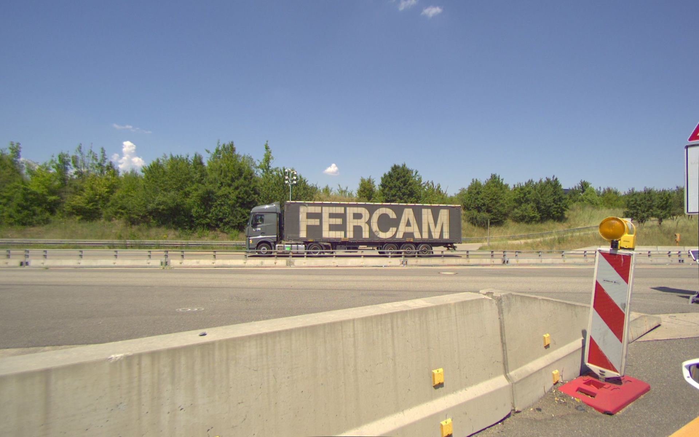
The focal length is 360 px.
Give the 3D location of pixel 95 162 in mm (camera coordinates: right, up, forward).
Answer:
(-29930, 6543, 41767)

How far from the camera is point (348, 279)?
36.7ft

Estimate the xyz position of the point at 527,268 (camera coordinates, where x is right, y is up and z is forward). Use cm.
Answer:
(756, -196, 1543)

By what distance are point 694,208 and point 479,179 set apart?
5394 centimetres

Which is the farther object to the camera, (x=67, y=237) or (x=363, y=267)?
(x=67, y=237)

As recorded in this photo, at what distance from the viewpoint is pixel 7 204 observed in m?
37.1

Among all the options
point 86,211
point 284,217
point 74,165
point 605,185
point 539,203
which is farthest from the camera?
point 605,185

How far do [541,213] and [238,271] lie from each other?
62.9 metres

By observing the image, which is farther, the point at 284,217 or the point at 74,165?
the point at 74,165

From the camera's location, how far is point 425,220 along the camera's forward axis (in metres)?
27.8

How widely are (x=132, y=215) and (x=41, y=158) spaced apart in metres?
13.0

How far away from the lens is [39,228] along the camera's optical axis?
36.2 m

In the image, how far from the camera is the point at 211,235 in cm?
3785

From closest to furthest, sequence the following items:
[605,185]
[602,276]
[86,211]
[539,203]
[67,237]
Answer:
1. [602,276]
2. [67,237]
3. [86,211]
4. [539,203]
5. [605,185]

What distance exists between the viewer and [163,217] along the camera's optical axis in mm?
38387

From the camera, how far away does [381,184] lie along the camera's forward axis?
174 feet

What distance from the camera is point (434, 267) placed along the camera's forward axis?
1588 centimetres

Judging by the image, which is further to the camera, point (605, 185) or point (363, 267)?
point (605, 185)

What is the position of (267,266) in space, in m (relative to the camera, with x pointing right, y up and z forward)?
(-3.83, -1.99, 16.25)

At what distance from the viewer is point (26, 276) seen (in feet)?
37.3

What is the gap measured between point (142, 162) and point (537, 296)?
45433 millimetres

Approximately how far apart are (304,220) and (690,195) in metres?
21.3

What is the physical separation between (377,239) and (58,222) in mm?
33410
